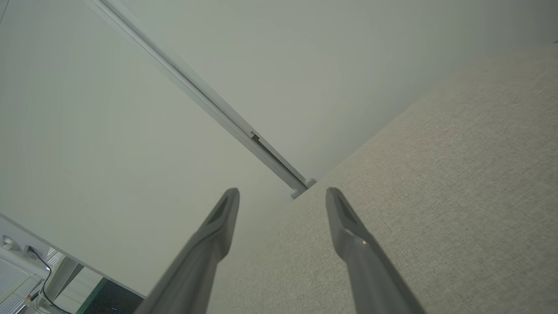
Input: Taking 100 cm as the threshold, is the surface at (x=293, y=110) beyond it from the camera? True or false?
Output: False
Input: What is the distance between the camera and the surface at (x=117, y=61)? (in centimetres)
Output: 62.6 cm
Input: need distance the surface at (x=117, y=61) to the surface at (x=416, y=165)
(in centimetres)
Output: 81.4 cm
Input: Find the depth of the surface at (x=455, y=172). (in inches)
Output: 8.7 in
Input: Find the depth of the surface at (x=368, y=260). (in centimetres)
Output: 7.0 cm
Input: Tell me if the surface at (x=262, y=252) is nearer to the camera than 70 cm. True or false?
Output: True
